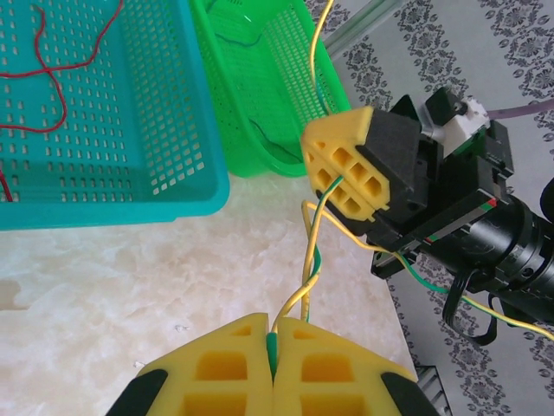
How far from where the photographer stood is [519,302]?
0.20 metres

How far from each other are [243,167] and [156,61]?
0.509 ft

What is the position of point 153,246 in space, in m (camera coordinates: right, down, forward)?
(-0.125, 0.038, 0.360)

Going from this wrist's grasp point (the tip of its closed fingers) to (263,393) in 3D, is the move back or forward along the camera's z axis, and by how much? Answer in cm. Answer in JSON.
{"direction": "back", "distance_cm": 3.6}

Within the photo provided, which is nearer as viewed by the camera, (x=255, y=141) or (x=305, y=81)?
(x=255, y=141)

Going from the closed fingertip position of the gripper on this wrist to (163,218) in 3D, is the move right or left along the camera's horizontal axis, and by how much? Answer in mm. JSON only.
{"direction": "left", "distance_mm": 84}

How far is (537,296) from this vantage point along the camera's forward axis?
19.5 centimetres

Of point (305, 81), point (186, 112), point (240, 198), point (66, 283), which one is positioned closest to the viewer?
point (66, 283)

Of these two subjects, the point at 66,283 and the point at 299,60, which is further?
the point at 299,60

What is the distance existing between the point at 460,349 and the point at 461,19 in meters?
0.61

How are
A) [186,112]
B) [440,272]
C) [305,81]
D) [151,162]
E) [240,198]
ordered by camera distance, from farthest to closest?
[440,272] → [305,81] → [240,198] → [151,162] → [186,112]

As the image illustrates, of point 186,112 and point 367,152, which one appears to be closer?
point 367,152

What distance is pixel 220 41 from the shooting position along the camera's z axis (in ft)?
1.78

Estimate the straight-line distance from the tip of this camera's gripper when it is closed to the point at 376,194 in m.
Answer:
0.11

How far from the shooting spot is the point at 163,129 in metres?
0.36

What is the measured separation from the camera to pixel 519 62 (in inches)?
22.12

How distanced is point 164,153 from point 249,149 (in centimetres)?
9.3

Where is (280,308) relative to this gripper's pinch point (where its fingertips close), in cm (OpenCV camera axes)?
(1.1, 9.4, 35.6)

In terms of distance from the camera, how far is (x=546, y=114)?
539 mm

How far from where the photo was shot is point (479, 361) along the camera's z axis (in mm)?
615

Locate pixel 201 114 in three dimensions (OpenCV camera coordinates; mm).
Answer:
(-68, -93, 329)

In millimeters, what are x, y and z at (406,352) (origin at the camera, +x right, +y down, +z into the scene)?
(248, 259, 620)

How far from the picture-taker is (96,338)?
29.6cm

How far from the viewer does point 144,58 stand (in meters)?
0.38

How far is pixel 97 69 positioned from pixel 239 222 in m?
0.24

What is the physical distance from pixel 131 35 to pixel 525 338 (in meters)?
0.75

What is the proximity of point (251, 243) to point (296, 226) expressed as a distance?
0.332 ft
